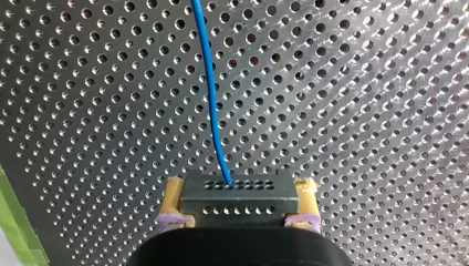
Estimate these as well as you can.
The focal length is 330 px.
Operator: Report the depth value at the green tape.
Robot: roughly 429 millimeters
